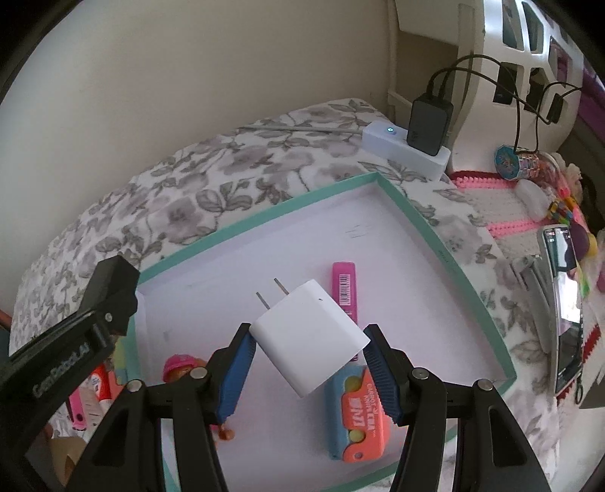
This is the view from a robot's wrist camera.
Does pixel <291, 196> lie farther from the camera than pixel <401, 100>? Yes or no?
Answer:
no
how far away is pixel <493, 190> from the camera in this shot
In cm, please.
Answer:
~24.0 centimetres
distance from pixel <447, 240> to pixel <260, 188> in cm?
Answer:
~21.2 centimetres
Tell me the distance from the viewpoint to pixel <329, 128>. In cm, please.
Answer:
~31.2 centimetres
